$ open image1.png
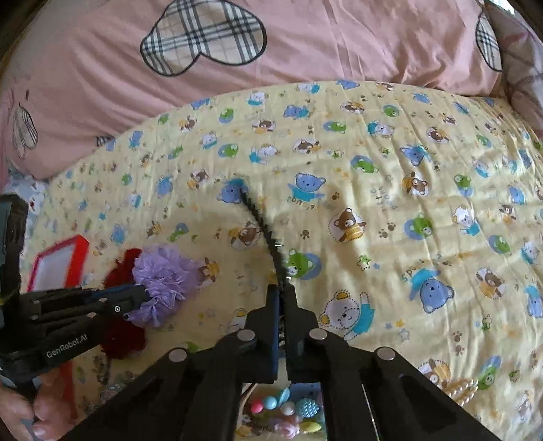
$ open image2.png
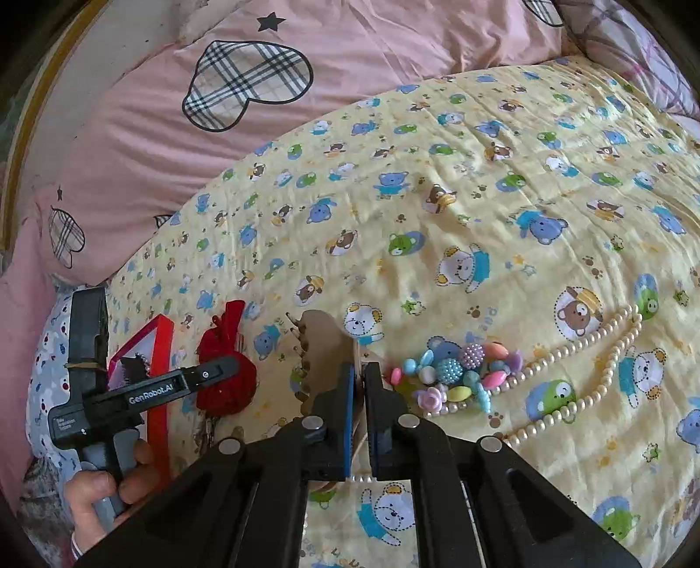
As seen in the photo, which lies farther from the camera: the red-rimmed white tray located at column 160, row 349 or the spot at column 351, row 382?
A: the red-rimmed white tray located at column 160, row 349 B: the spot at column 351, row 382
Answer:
A
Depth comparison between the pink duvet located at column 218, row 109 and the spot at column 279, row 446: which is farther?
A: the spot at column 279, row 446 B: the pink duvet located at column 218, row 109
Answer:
B
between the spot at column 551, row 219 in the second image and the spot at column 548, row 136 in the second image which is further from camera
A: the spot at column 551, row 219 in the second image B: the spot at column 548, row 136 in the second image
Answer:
B
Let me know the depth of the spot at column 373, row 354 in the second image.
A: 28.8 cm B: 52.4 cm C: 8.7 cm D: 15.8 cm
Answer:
D
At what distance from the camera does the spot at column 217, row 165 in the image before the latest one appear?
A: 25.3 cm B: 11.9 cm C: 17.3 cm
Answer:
A
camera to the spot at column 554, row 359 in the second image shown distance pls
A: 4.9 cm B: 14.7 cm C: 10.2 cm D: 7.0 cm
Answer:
C
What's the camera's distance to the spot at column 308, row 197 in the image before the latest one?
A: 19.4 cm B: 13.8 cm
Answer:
A
